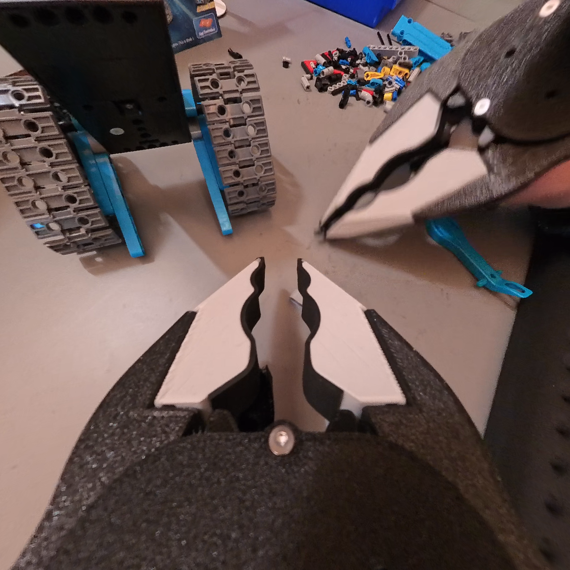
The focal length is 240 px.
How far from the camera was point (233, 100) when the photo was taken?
15.0cm

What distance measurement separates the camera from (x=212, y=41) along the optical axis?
304 mm

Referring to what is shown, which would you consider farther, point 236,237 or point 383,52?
point 383,52

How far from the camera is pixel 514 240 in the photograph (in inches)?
8.98

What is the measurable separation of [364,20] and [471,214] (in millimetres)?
354

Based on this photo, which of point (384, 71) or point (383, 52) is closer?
point (384, 71)

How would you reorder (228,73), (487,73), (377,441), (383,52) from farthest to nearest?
(383,52)
(228,73)
(487,73)
(377,441)

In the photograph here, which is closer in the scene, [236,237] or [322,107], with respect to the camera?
[236,237]

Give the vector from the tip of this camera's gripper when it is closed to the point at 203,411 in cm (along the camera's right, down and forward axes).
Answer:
(-2.1, 4.7, -9.0)

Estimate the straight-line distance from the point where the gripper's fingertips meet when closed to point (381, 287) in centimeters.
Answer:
9.1

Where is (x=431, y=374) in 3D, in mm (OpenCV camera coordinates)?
(43, 26, 70)

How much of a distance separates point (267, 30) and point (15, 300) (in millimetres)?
425

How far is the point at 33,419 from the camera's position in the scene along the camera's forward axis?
13.6 cm

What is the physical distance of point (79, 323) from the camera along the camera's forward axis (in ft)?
0.522

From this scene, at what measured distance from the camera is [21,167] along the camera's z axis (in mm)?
128

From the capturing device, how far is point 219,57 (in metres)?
0.292

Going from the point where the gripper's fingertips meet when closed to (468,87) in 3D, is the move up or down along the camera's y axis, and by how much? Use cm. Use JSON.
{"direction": "up", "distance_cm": 9.3}

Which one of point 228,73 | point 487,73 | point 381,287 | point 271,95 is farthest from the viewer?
point 271,95

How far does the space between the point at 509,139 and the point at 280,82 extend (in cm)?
26.5

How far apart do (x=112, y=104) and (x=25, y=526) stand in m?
0.217

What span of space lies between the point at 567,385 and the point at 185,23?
0.490 m

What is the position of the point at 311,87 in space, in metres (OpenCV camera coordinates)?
(0.032, -0.239, 0.289)

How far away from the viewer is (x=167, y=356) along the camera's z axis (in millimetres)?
75

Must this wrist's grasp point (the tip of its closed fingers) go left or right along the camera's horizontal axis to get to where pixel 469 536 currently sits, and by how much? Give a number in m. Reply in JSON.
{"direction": "right", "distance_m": 0.031}

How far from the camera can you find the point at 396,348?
7.9 cm

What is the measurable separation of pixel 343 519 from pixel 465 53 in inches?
8.28

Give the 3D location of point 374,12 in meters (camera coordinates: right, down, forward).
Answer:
(0.130, -0.393, 0.345)
